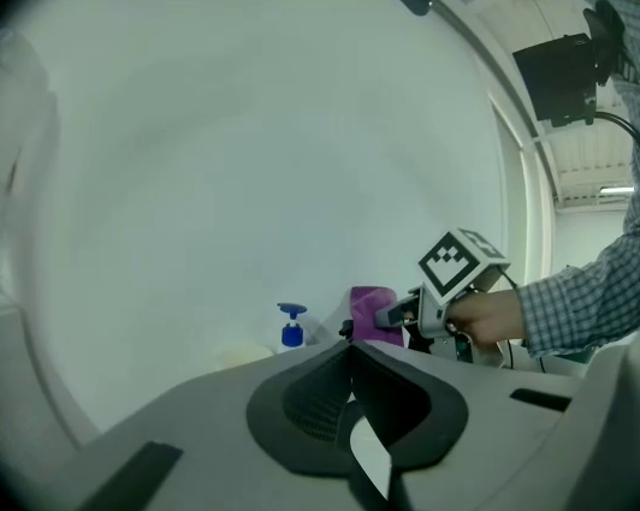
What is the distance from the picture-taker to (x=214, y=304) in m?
0.276

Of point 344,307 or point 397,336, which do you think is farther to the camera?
point 344,307

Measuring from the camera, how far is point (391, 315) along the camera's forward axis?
23.9 centimetres

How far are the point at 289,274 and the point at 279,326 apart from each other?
93 mm

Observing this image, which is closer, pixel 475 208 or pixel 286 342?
pixel 286 342

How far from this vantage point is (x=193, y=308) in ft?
0.866

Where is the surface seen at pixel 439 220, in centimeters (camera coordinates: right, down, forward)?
(34.4, -10.1, 45.2)

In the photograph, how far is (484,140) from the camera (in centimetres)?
59.4

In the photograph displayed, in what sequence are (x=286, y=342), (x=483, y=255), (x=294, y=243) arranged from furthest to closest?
1. (x=294, y=243)
2. (x=286, y=342)
3. (x=483, y=255)

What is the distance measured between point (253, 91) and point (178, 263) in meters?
0.342

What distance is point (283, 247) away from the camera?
31.2cm

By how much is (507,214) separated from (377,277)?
968 mm

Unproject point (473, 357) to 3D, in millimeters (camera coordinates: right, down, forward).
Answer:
(157, 111, 137)

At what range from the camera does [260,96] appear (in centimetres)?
28.1

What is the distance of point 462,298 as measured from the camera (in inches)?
5.89

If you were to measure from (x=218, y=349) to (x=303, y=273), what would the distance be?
0.200 metres

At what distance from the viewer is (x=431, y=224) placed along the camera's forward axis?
1.436 ft

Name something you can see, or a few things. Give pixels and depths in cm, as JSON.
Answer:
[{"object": "purple cloth", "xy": [372, 309], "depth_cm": 28.9}]
